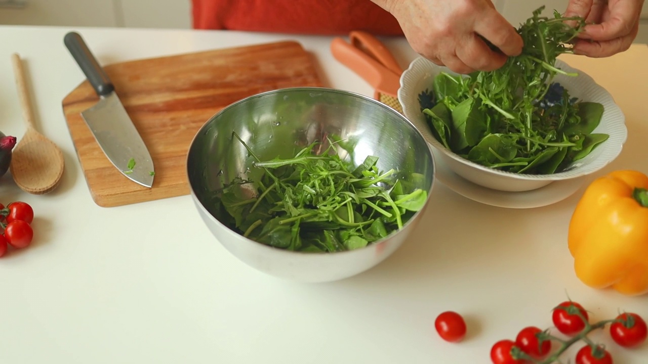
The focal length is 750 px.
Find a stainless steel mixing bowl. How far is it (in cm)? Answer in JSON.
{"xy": [284, 140], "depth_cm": 85.7}
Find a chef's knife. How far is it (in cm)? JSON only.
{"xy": [111, 119], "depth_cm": 90.8}
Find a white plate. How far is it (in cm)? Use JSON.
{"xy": [505, 196], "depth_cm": 83.1}
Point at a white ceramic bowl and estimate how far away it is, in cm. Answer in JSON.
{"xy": [511, 179], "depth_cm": 78.7}
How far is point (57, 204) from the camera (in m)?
0.825
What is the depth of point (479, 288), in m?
0.765
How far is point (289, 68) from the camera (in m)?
1.033
